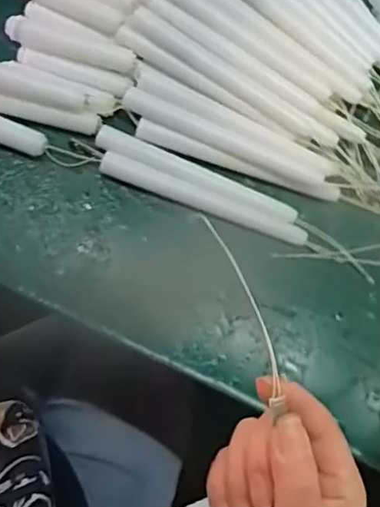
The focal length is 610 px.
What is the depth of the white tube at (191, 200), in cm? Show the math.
Opposite edges: (100, 161), (306, 239)
Real size ≈ 15.7 cm
Apparent size = √((306 − 100)² + (239 − 161)²) = 220 px
Depth = focal length × real size ÷ apparent size = 610 × 15.7 ÷ 220 = 43.5 cm
